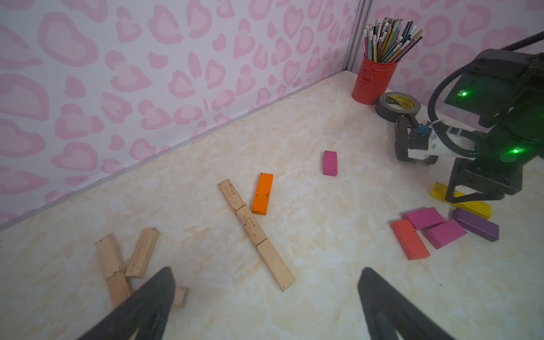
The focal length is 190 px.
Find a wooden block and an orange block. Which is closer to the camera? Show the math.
Wooden block: at (142, 254), depth ≈ 32.5 cm
Orange block: at (259, 208), depth ≈ 37.2 cm
Compare the depths: 32.5 < 37.2
Closer to the camera: wooden block
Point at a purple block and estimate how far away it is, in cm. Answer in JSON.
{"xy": [476, 224], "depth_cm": 33.6}
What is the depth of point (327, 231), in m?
0.353
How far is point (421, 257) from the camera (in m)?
0.315
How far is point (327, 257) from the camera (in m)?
0.325
